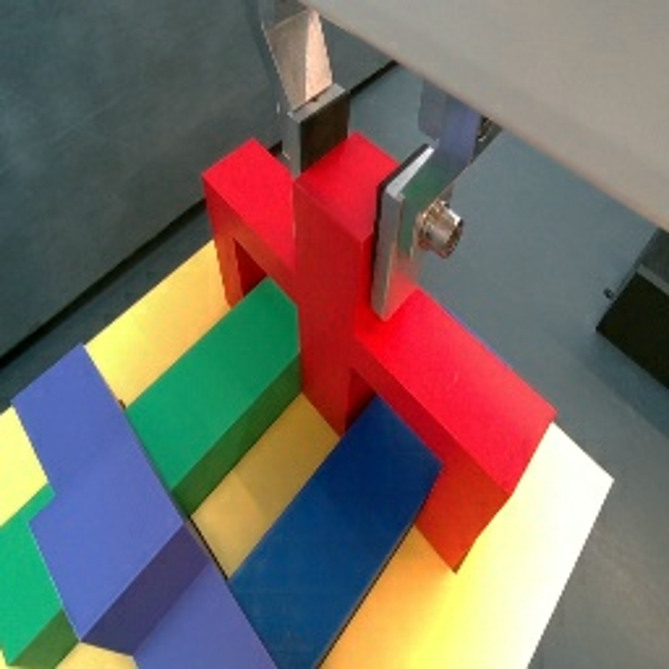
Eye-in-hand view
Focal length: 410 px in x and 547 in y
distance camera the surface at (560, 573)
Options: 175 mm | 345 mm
175 mm
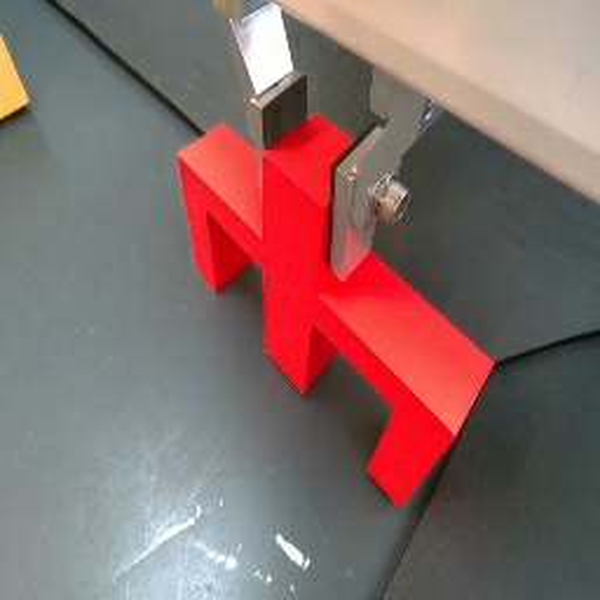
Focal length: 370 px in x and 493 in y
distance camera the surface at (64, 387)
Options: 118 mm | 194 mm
194 mm
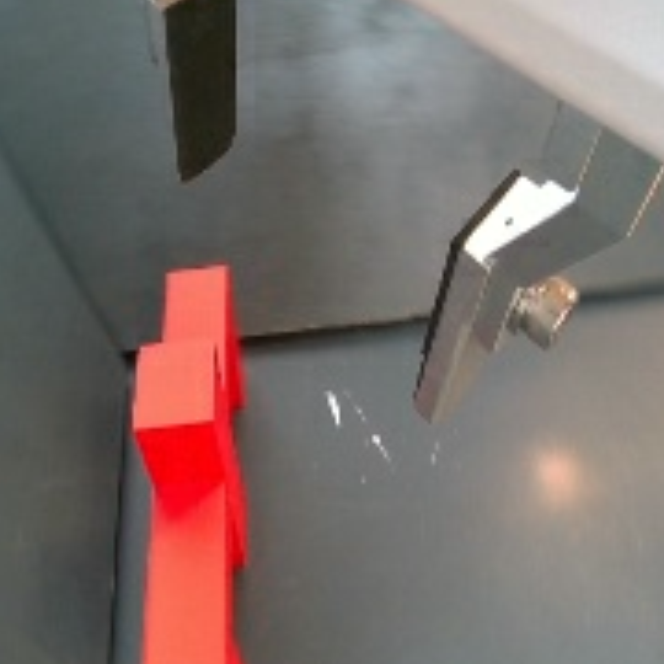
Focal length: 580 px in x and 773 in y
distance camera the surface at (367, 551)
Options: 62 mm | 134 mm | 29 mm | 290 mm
290 mm
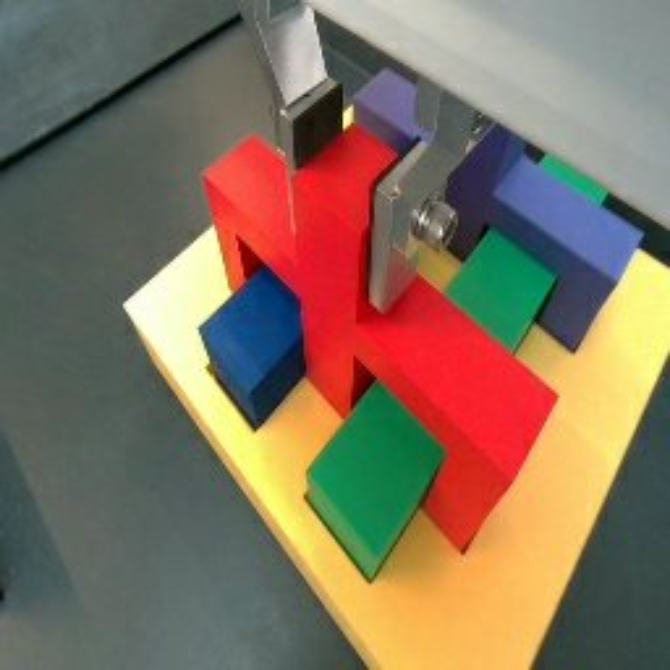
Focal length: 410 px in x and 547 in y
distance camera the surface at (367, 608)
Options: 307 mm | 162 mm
162 mm
